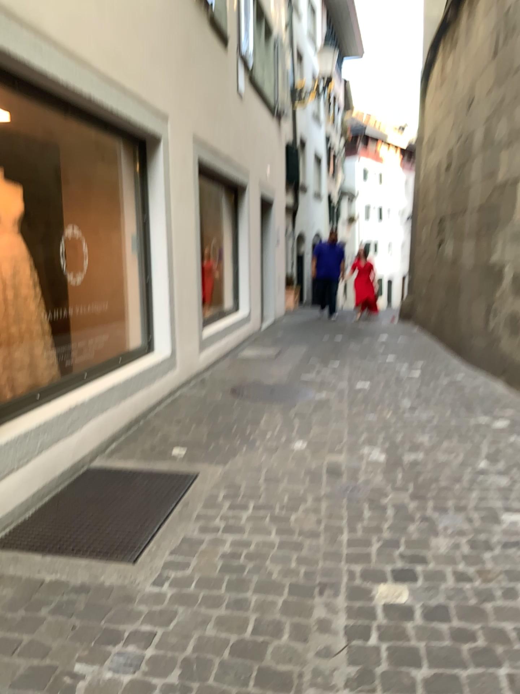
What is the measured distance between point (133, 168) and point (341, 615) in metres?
3.67

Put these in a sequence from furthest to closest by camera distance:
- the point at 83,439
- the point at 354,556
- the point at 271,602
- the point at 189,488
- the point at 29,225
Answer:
1. the point at 29,225
2. the point at 83,439
3. the point at 189,488
4. the point at 354,556
5. the point at 271,602

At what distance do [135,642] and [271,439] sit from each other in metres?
2.05

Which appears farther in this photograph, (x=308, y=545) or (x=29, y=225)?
(x=29, y=225)

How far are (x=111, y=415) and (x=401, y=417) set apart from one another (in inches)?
78.1

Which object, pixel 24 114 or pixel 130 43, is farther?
pixel 130 43

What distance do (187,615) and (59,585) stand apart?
22.2 inches

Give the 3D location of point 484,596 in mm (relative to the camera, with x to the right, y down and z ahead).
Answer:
(784, 891, 2018)

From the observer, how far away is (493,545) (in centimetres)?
235

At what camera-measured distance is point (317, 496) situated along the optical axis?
2.91m

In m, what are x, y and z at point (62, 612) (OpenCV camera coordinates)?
(-0.67, 0.94, 2.00)

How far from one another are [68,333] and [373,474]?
194 cm

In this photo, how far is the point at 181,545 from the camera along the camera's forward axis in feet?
8.03

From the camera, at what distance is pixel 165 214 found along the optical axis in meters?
4.59

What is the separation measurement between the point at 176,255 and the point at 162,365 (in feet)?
3.02

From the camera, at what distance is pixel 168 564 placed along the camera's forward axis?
2.31 m

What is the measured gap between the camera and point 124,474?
3.21 metres

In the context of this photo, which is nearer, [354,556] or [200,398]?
[354,556]

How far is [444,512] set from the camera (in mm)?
2664

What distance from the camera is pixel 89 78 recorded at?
3.29 m

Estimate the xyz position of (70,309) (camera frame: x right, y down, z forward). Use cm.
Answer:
(-113, -18, 349)

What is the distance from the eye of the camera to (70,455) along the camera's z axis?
3123 millimetres

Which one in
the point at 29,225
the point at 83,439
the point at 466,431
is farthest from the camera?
the point at 29,225
